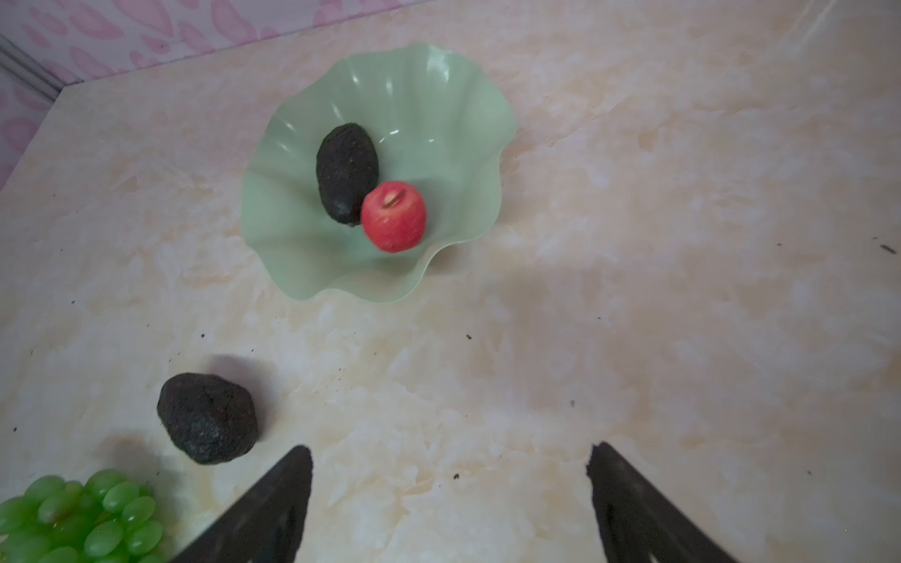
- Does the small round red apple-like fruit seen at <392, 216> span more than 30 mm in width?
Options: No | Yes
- Yes
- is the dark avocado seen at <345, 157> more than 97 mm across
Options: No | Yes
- No
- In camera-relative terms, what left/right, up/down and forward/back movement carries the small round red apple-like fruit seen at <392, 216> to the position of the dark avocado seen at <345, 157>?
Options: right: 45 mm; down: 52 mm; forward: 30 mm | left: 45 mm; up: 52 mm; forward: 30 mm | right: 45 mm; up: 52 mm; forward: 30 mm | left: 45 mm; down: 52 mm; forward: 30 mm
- left: 45 mm; up: 52 mm; forward: 30 mm
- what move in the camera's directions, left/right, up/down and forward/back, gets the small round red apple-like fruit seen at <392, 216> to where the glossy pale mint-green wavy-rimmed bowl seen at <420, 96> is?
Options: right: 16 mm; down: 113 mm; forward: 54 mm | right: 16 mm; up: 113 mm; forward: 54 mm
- right: 16 mm; up: 113 mm; forward: 54 mm
